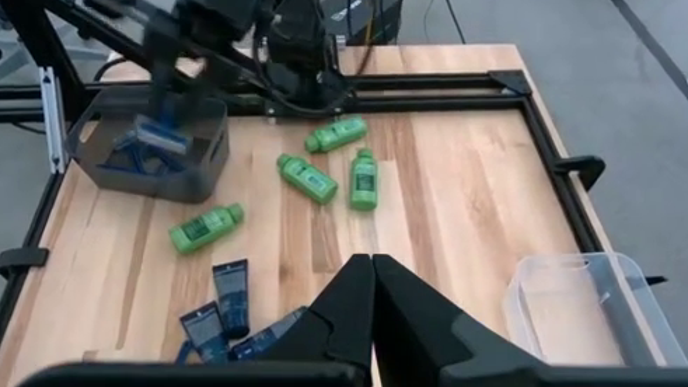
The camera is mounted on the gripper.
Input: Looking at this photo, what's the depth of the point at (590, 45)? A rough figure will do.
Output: 247 centimeters from the camera.
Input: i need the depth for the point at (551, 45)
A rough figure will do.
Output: Somewhere near 245 centimeters.
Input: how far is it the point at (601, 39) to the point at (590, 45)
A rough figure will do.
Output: Roughly 10 centimeters.
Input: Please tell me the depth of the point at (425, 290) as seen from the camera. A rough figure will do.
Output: The depth is 8 centimeters.
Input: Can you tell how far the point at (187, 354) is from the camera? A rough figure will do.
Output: Roughly 51 centimeters from the viewpoint.
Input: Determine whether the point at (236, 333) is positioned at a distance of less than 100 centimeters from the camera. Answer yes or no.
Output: Yes.
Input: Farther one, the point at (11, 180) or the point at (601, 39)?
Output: The point at (601, 39) is more distant.
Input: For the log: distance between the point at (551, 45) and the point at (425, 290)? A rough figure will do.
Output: About 273 centimeters, straight-line.
